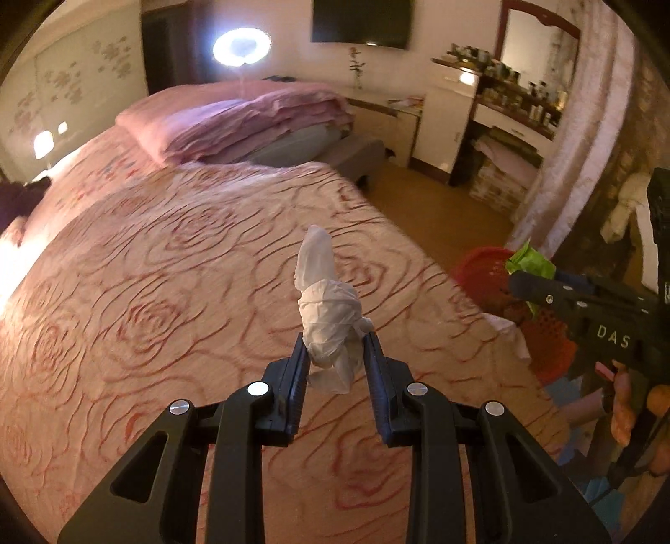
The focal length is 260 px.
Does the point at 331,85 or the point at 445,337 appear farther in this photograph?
the point at 331,85

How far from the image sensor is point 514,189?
47.41 inches

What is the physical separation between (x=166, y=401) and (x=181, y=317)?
0.067m

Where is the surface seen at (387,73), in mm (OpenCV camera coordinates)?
(414, -1601, 1507)

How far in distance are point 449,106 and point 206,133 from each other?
4.173 feet

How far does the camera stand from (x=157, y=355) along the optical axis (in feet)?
0.498

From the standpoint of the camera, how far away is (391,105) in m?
1.361

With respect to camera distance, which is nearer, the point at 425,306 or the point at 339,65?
the point at 425,306

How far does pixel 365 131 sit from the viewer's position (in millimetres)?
1573

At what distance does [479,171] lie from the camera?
1.312m

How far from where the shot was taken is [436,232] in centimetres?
118.2

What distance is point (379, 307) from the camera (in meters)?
0.196

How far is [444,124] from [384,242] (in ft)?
4.733

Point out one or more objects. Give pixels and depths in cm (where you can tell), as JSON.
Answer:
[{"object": "rose-patterned bedspread", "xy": [168, 292], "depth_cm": 18.6}, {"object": "white dresser", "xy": [453, 108], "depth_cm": 111.1}, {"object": "crumpled white tissue", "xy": [328, 306], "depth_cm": 10.5}, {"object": "curtain", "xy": [586, 138]}, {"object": "red basket", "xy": [482, 268], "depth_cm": 32.9}]

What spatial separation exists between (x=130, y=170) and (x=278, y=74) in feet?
7.582

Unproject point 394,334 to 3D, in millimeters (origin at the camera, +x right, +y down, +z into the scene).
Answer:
(44, 41, 182)

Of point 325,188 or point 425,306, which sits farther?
point 325,188

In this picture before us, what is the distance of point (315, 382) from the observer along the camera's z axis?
116 mm
